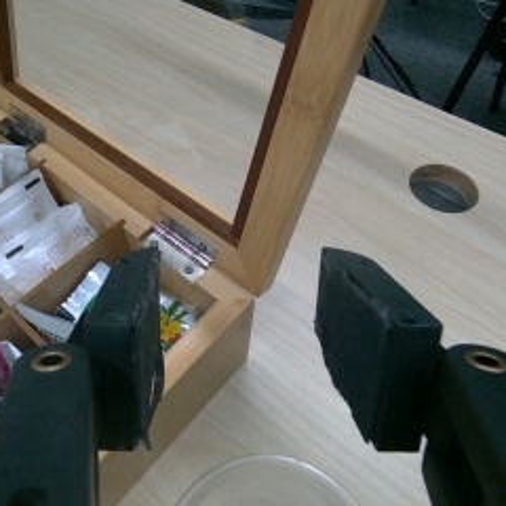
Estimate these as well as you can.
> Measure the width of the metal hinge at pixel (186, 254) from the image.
0.7 inches
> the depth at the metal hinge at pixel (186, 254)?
8.9 inches
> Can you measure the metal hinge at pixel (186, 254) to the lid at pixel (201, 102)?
2.8 inches
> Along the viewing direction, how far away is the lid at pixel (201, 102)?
7.8 inches
